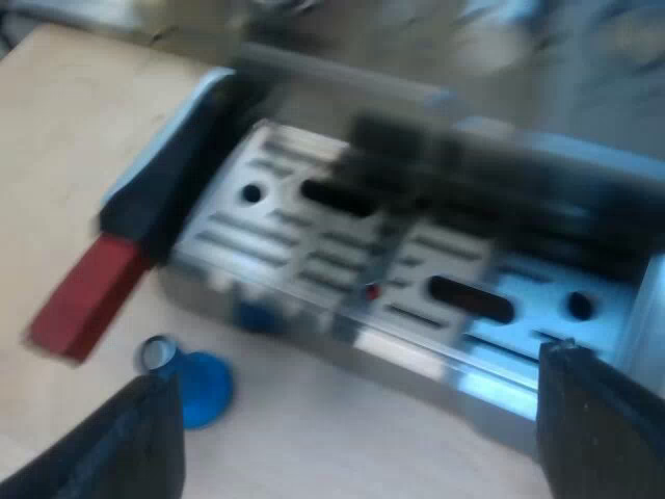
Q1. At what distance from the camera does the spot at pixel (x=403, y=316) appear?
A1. The spot at pixel (x=403, y=316) sits about 367 mm away.

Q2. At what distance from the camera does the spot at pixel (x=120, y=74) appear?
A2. The spot at pixel (x=120, y=74) sits about 616 mm away.

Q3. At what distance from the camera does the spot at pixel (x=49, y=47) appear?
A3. The spot at pixel (x=49, y=47) sits about 659 mm away.

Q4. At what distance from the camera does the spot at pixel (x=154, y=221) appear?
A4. The spot at pixel (x=154, y=221) sits about 250 mm away.

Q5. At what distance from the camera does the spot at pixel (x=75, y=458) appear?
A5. The spot at pixel (x=75, y=458) sits about 77 mm away.

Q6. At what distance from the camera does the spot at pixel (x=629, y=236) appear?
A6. The spot at pixel (x=629, y=236) sits about 367 mm away.

